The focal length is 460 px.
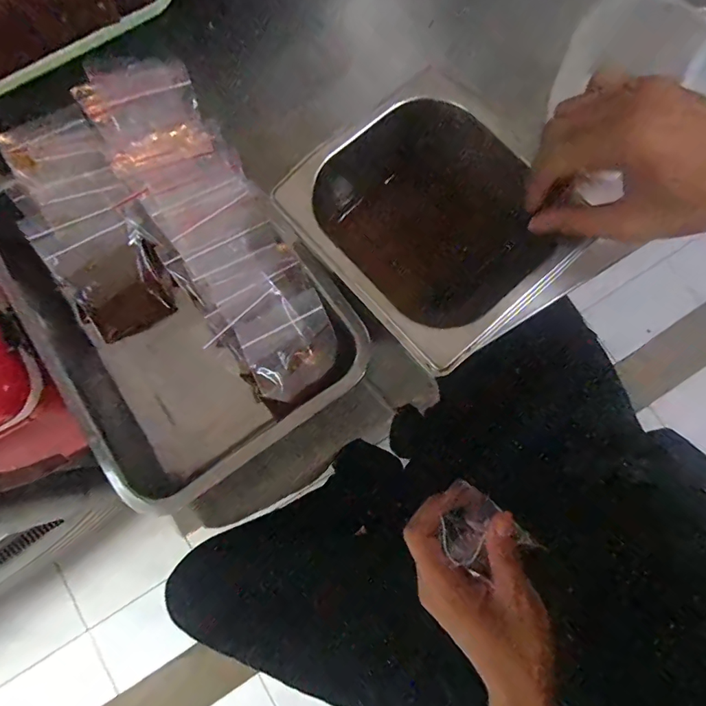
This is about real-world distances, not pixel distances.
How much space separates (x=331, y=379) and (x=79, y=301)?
214mm

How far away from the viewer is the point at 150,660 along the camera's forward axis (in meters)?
1.204

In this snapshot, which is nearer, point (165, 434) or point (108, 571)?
point (165, 434)

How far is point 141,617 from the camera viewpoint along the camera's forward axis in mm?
1248

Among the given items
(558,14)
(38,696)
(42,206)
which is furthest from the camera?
(38,696)

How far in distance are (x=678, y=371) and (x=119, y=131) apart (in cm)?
150.0

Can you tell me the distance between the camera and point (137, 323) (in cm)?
38.2

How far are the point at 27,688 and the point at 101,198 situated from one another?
4.813 ft

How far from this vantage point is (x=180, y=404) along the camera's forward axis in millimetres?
380

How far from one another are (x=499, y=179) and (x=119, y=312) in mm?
310

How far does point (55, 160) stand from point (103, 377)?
17.9 cm

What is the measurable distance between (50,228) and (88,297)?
0.061m

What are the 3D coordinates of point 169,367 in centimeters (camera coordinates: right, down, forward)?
(-15.6, 1.2, 38.6)

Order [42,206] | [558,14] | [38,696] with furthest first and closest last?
[38,696] > [558,14] > [42,206]

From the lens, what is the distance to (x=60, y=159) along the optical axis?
36.5cm

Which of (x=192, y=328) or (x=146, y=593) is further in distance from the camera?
(x=146, y=593)

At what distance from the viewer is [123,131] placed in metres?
0.371

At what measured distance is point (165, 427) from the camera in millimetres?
368

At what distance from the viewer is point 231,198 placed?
356 millimetres

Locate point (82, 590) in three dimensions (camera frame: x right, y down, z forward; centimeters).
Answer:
(-72.2, 63.3, 121.5)

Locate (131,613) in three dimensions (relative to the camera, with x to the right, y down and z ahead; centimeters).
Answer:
(-59.9, 70.5, 123.3)

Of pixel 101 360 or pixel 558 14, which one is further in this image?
pixel 558 14

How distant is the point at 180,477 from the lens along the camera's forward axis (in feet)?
1.154
